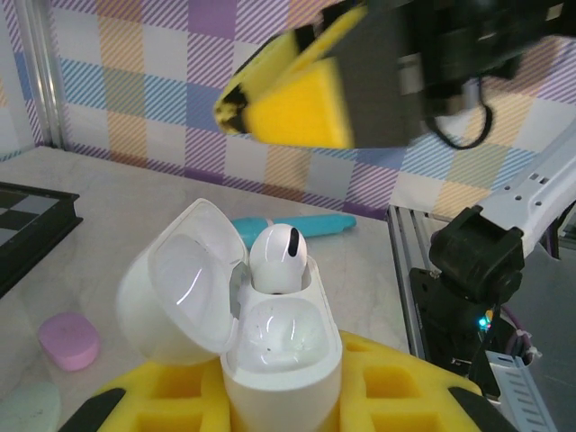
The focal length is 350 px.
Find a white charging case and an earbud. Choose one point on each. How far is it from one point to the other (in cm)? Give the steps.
White charging case: at (191, 308), depth ≈ 5.8 cm
Earbud: at (279, 252), depth ≈ 8.6 cm
Gap across the image ≈ 1.6 cm
Depth gap = 8.6 - 5.8 = 2.8 cm
Total distance = sqrt(gap across the image^2 + depth gap^2) = sqrt(1.6^2 + 2.8^2) = 3.2 cm
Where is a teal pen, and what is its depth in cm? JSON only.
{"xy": [319, 225], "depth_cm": 56.8}
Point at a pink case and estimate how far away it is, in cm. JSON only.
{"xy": [68, 337], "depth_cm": 32.2}
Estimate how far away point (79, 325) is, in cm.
33.5
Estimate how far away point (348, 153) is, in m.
0.692
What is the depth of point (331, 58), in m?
0.123
